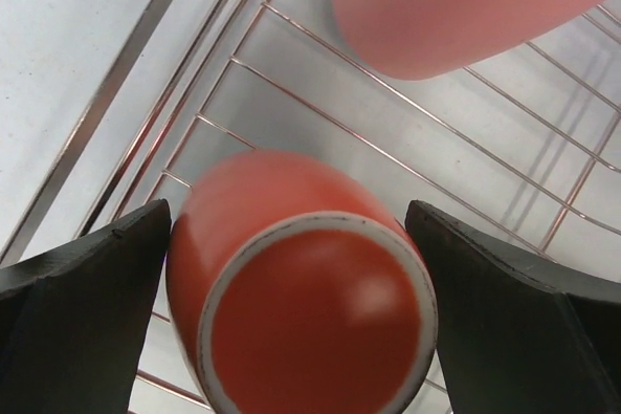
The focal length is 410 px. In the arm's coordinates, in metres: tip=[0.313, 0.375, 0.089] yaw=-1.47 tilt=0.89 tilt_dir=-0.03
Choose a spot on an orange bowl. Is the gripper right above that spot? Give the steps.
Orange bowl: pixel (303, 306)
Spot straight below the gripper: (287, 211)
Error right in the image ≈ -0.005 m (as if seen from straight overhead; perspective puts the point's pixel right of the landing spot)
Error up in the image ≈ -0.014 m
Image right, in the arm's axes = (cos(yaw), sin(yaw)) = (cos(-1.47), sin(-1.47)) = (0.101, -0.995)
Image up, in the arm's axes = (-sin(yaw), cos(yaw)) = (0.995, 0.101)
Move = error right × image right + error up × image up = -0.005 × (0.101, -0.995) + (-0.014) × (0.995, 0.101) = (-0.014, 0.004) m
Target = tip + move = (0.313, 0.375) + (-0.014, 0.004) = (0.299, 0.379) m
Distance to move = √((-0.014)² + 0.004²) = 0.015 m
Lined up (within 0.02 m)? 0.015 < 0.02, so yes
